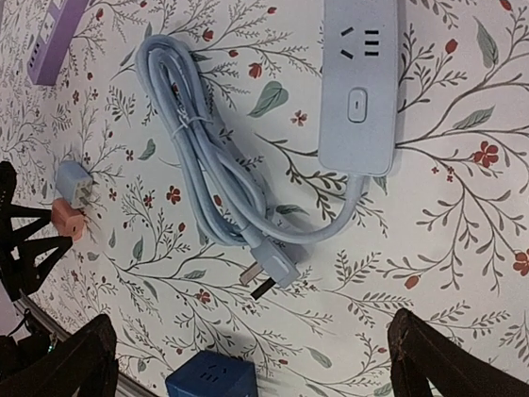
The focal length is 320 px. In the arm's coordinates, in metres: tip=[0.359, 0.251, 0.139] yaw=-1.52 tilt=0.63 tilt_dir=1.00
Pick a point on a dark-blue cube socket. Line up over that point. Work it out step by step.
Dark-blue cube socket: at (212, 373)
Where the gripper would land: (350, 231)
Gap right in the image: about -0.101 m
Gap up in the image: about -0.137 m
Image right, in the arm's axes = (cos(yaw), sin(yaw)) = (cos(-1.52), sin(-1.52)) = (0.051, -0.999)
Image up, in the arm's axes = (-sin(yaw), cos(yaw)) = (0.999, 0.051)
Move = gap right * image right + gap up * image up = -0.101 * (0.051, -0.999) + (-0.137) * (0.999, 0.051) = (-0.142, 0.094) m
Goal = tip + move = (0.359, 0.251) + (-0.142, 0.094) = (0.217, 0.345) m
Distance to move = sqrt((-0.142)^2 + 0.094^2) = 0.170 m
Already lined up (within 0.02 m)? 0.170 >= 0.02, so no
